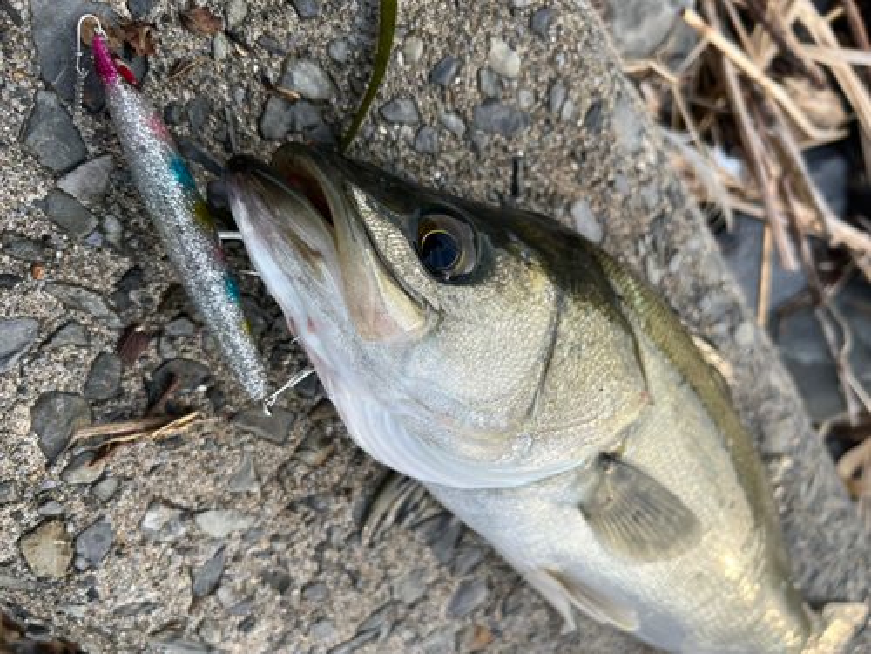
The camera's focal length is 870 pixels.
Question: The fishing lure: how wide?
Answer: 0.5 in

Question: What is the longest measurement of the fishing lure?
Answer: 4.1 in

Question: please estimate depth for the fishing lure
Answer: 8.5 in

